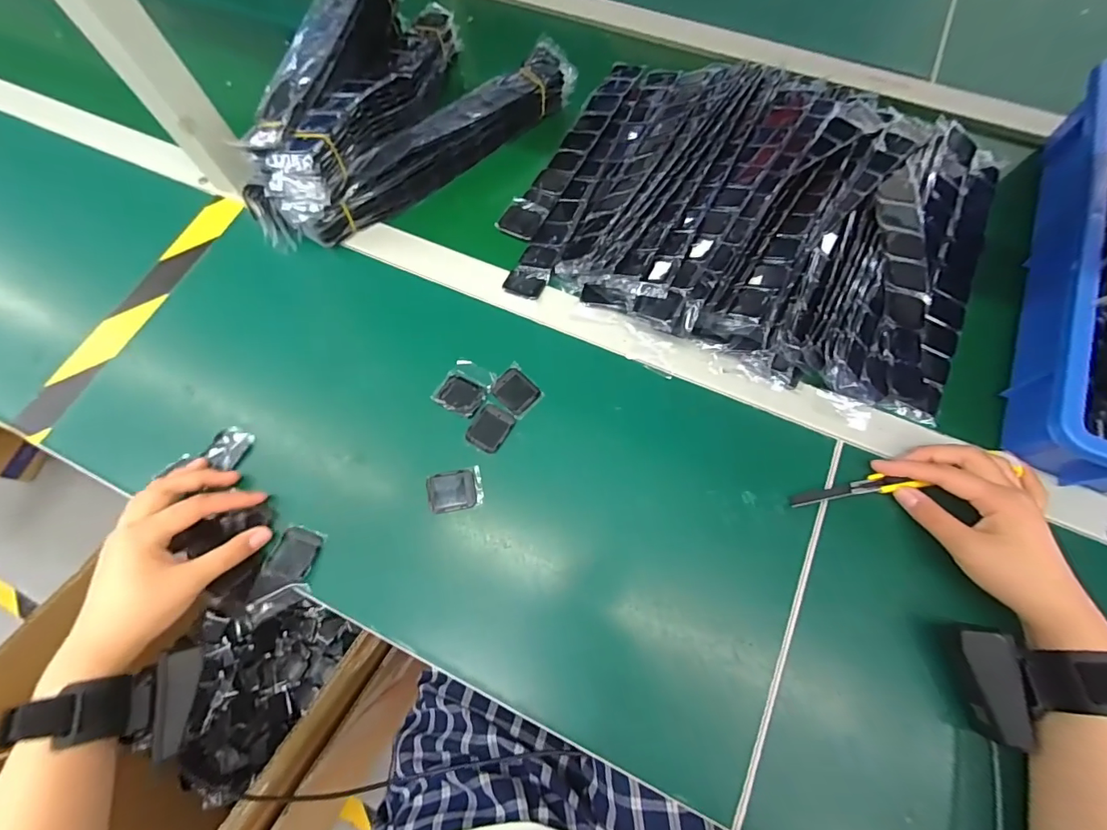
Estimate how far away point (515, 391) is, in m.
0.425
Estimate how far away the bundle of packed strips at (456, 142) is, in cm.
51.4
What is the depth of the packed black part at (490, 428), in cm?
41.6
